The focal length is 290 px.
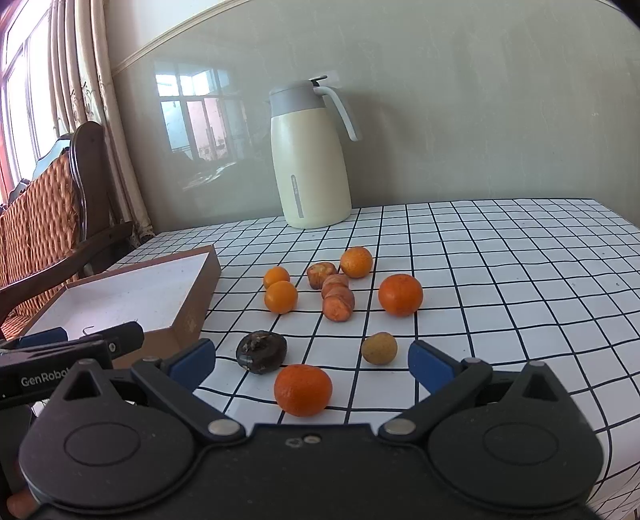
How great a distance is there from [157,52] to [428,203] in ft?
2.603

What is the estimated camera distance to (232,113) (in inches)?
23.81

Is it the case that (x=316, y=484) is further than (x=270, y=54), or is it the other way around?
(x=270, y=54)

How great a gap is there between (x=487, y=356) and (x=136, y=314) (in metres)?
0.420

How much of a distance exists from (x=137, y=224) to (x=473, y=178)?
88.8 cm

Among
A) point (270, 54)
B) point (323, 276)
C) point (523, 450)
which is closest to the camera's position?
point (523, 450)

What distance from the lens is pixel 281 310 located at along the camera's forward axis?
30.6cm

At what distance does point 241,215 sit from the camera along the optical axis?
2.358ft

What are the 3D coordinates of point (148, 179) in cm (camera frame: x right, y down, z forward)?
(-48.0, -26.9, 74.6)

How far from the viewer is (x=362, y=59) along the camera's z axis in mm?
484

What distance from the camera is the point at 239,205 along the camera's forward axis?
27.95 inches

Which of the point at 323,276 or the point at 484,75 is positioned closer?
the point at 323,276

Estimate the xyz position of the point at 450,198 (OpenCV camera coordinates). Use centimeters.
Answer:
(28.7, -15.4, 56.8)

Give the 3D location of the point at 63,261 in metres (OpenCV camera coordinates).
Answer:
(-0.583, -0.024, 0.514)

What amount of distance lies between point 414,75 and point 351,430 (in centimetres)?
62.4

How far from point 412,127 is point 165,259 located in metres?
0.518

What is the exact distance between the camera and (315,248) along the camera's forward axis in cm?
45.9

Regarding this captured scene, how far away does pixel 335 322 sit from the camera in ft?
0.941

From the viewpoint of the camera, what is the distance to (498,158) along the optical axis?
49.8 cm

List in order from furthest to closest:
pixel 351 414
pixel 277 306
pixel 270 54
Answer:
1. pixel 270 54
2. pixel 277 306
3. pixel 351 414

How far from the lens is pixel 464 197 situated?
55.6 cm

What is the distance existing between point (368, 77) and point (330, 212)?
298 mm

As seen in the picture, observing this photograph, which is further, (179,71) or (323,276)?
(179,71)
